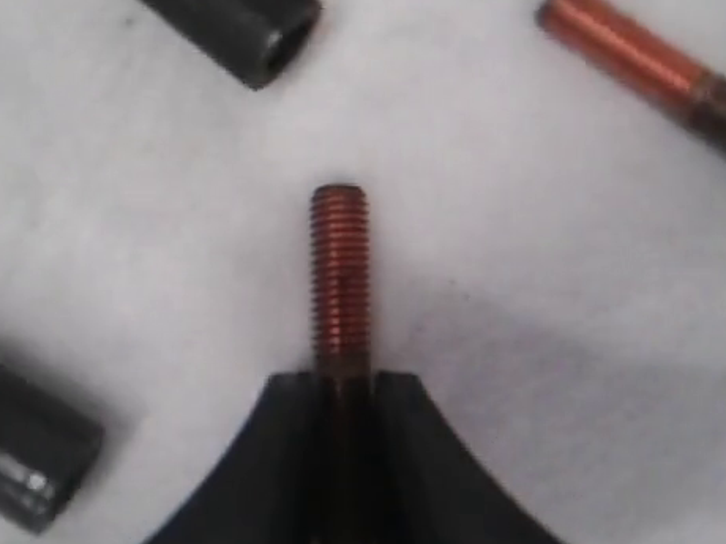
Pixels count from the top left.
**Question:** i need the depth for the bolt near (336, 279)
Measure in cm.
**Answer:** The bolt near (336, 279) sits about 10.7 centimetres away.

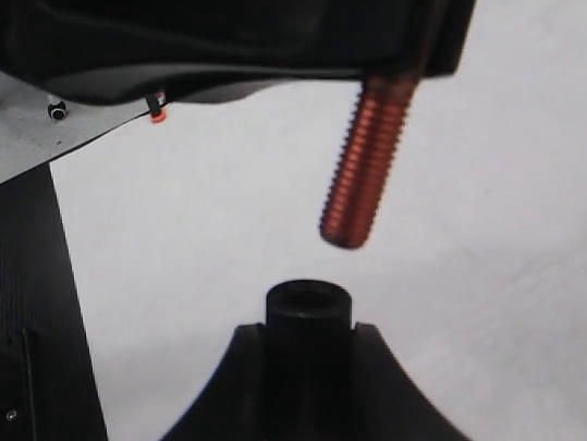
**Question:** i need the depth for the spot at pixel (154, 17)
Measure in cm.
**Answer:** The spot at pixel (154, 17) sits about 7.6 centimetres away.

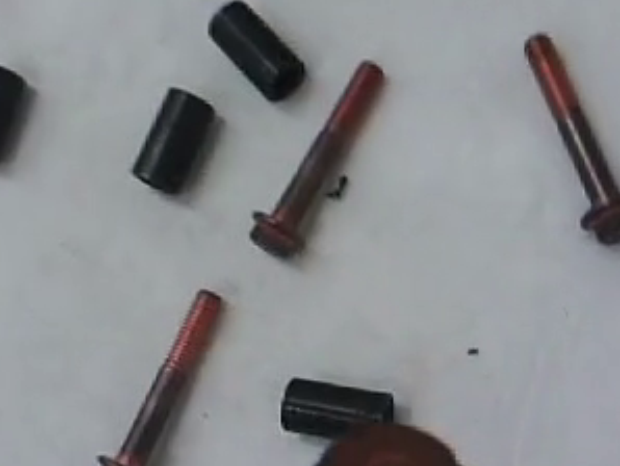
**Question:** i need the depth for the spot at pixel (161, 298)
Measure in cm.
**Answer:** The spot at pixel (161, 298) sits about 37.4 centimetres away.

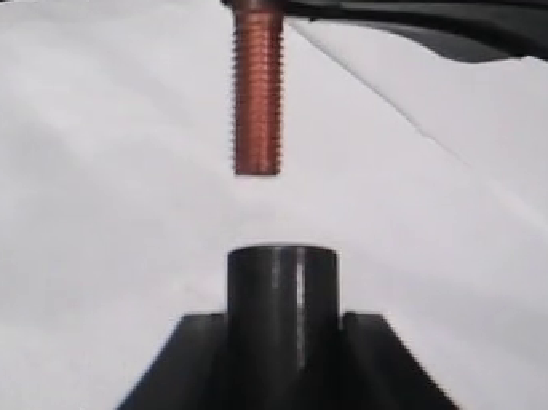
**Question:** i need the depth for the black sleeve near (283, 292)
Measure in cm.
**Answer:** The black sleeve near (283, 292) sits about 11.2 centimetres away.

